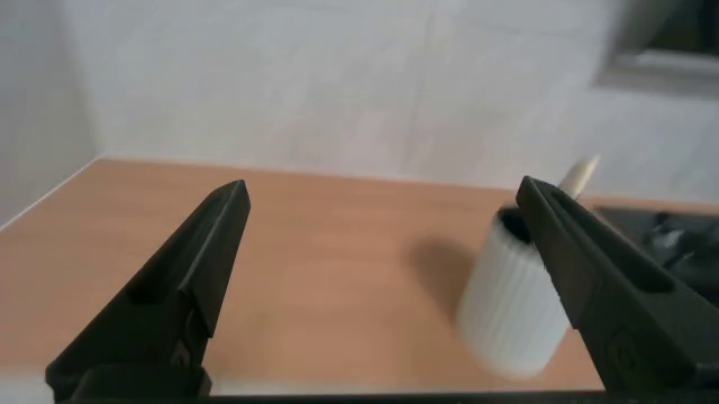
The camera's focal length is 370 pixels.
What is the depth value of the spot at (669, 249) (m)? 0.801
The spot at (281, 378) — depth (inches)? 17.6
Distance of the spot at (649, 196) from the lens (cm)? 107.5
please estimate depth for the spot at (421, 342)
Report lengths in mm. 513
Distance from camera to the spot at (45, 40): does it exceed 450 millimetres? yes
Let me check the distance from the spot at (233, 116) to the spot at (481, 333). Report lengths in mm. 727
